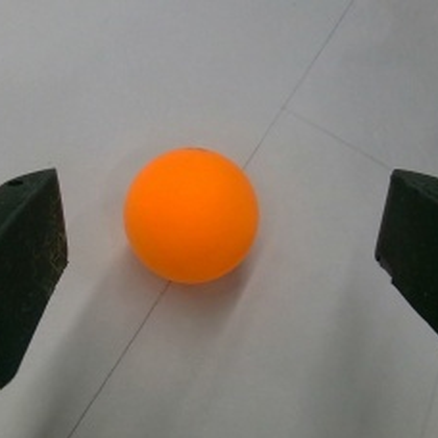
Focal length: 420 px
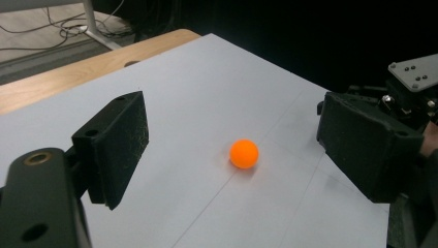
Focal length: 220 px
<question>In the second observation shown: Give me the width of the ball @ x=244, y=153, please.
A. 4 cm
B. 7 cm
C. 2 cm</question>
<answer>A</answer>
